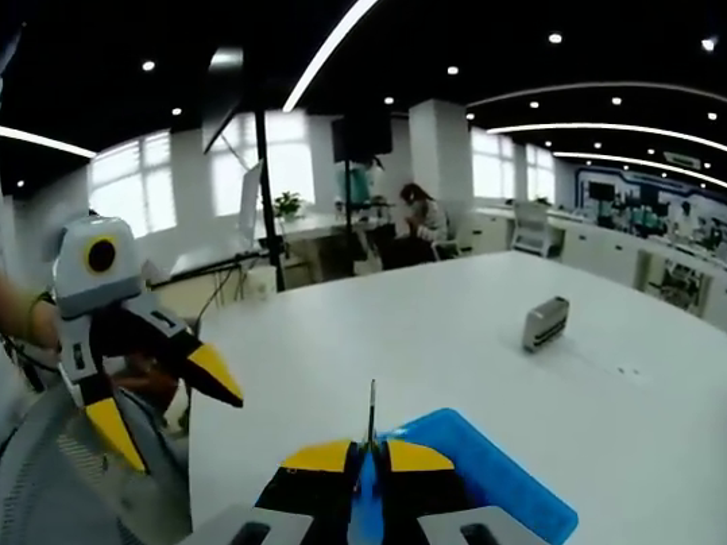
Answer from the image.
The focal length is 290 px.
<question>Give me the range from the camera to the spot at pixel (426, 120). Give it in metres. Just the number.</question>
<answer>3.75</answer>
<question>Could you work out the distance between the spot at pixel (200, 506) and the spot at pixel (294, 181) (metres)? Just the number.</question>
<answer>4.49</answer>
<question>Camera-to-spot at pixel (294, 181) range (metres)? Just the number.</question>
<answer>4.24</answer>
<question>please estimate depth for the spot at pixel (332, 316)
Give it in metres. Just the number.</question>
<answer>0.57</answer>
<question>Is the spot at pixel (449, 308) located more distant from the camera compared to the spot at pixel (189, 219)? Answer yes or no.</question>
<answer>no</answer>
